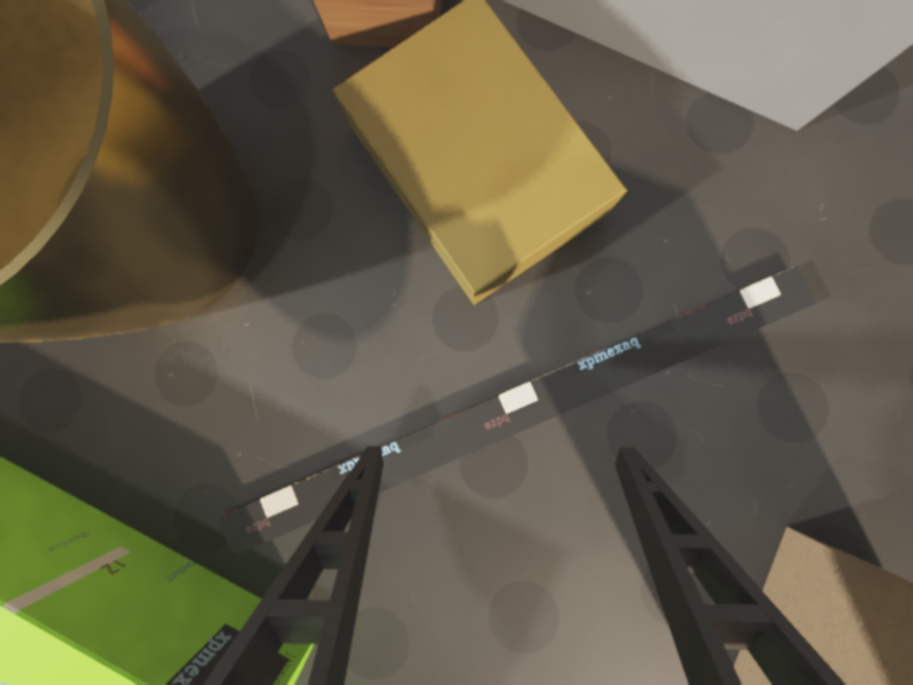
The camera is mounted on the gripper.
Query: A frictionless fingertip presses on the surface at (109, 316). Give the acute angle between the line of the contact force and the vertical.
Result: 84 deg.
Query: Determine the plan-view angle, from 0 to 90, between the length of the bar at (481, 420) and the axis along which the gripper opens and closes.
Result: 24 deg.
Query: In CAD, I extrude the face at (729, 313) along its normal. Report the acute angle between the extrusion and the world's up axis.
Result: 0 deg.
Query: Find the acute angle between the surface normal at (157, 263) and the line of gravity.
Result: 84 deg.
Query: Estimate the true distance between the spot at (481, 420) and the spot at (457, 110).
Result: 0.11 m.
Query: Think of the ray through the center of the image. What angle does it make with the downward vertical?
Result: 5 deg.
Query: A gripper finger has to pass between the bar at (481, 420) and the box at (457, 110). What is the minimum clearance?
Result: 0.04 m.
